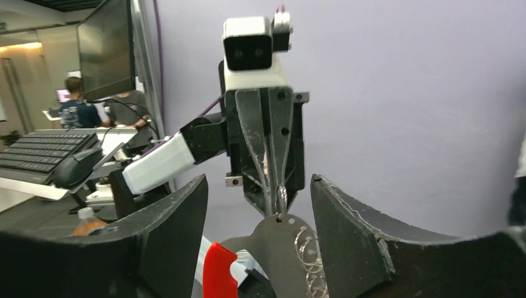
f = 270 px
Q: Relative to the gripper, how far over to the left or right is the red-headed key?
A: Left: 1.0 inches.
